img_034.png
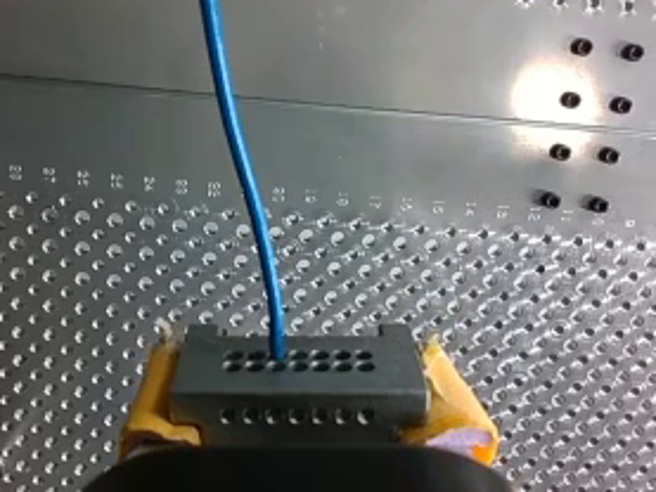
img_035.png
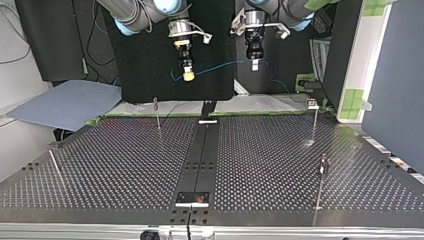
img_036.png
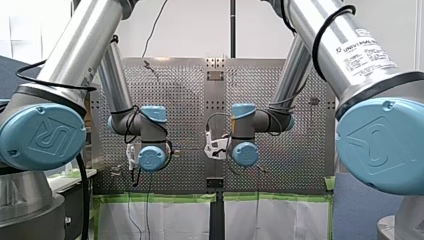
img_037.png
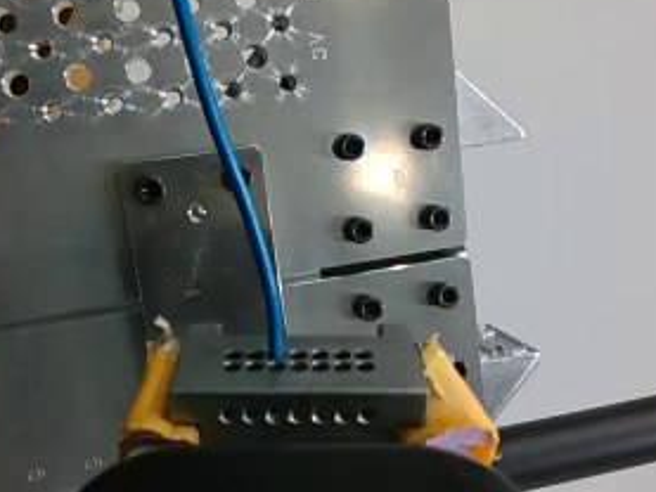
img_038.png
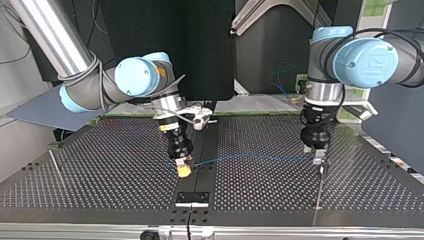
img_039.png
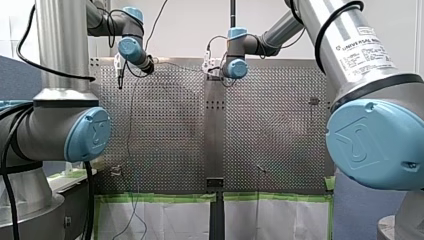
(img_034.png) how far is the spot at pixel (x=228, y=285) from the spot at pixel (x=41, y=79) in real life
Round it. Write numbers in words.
Seventeen centimetres
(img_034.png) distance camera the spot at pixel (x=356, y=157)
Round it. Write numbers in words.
Forty-four centimetres
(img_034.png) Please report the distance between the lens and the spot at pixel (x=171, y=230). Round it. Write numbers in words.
Forty-four centimetres
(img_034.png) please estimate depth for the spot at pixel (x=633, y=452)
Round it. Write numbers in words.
Fifty-one centimetres
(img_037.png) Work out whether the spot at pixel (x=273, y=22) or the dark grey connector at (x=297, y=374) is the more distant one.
The spot at pixel (x=273, y=22)
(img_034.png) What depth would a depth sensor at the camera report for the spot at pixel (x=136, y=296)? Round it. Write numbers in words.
Forty-five centimetres
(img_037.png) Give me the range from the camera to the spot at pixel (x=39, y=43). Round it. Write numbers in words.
Twenty-three centimetres
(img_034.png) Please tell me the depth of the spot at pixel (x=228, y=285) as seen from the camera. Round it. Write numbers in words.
Forty-five centimetres
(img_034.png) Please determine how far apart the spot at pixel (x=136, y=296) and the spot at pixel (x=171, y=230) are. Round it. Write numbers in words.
Five centimetres
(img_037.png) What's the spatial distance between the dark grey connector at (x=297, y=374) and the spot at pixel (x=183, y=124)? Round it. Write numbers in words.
Fourteen centimetres
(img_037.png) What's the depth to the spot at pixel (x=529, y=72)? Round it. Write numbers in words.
Thirty-one centimetres
